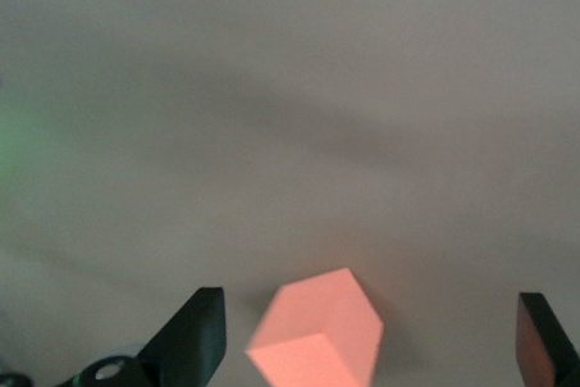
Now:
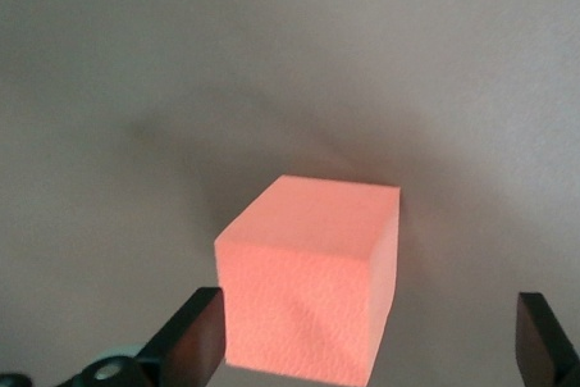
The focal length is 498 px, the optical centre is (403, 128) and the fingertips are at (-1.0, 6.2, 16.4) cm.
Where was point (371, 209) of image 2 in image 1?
[330, 289]
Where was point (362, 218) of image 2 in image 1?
[324, 298]
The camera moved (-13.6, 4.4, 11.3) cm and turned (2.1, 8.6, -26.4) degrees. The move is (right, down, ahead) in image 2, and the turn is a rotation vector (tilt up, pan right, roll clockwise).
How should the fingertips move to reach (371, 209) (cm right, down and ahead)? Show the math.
Same point in image 1: (330, 289)
Lens distortion: small
With the camera's turn undone = (330, 289) rotated by (-2.1, -8.6, 26.4) degrees = (180, 247)
Disparity in x = 180 - 371 = -191 px
Pixels from centre = 180 - 403 = -223 px
Depth = (focal length * move right - pixels from centre * move ahead) / disparity = (498 * (-13.6) - (-223) * 11.3) / (-191) = (-6772.8 - (-2519.9)) / (-191) = -4252.9 / (-191) = 22.3 cm
Right of the camera = (x - centre x) * depth / focal length = (371 - 403) * 22.3 / 498 = -1.4 cm
Down from the camera = (y - centre y) * depth / focal length = (209 - 128) * 22.3 / 498 = 3.6 cm
From the fingertips = (right, down, depth) - fingertips = (-1.4, 3.6, 22.3) - (-1.0, 6.2, 16.4) = (-0.4, -2.6, 5.9) cm
Between the fingers? no
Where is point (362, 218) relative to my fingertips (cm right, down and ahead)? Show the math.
Same point in image 1: (324, 298)
Lens distortion: small
With the camera's turn undone = (324, 298) rotated by (-2.1, -8.6, 26.4) degrees = (169, 253)
Disparity in x = 169 - 362 = -193 px
Pixels from centre = 169 - 403 = -234 px
Depth = (focal length * move right - pixels from centre * move ahead) / disparity = (498 * (-13.6) - (-234) * 11.3) / (-193) = (-6772.8 - (-2644.2)) / (-193) = -4128.6 / (-193) = 21.4 cm
Right of the camera = (x - centre x) * depth / focal length = (362 - 403) * 21.4 / 498 = -1.8 cm
Down from the camera = (y - centre y) * depth / focal length = (218 - 128) * 21.4 / 498 = 3.9 cm
From the fingertips = (right, down, depth) - fingertips = (-1.8, 3.9, 21.4) - (-1.0, 6.2, 16.4) = (-0.8, -2.3, 5.0) cm
Between the fingers? no
